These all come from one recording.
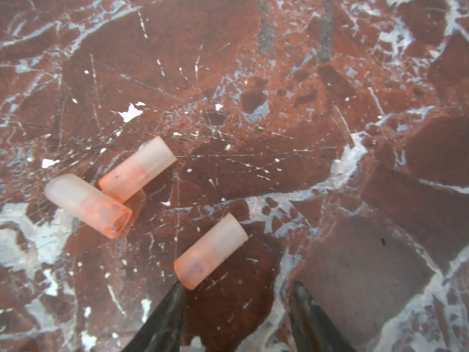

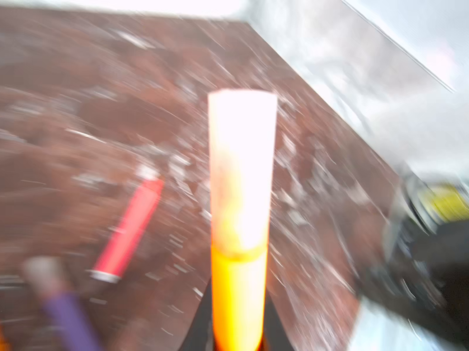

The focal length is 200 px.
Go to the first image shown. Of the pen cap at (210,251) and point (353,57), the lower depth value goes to the pen cap at (210,251).
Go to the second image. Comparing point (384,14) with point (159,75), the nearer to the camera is point (159,75).
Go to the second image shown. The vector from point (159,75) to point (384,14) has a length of 539 mm.
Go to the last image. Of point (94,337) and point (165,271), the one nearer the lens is point (94,337).
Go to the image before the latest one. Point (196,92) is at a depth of 123 mm.
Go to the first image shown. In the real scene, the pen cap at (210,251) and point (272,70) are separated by 112 mm, point to point.
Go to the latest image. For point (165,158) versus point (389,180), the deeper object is point (389,180).
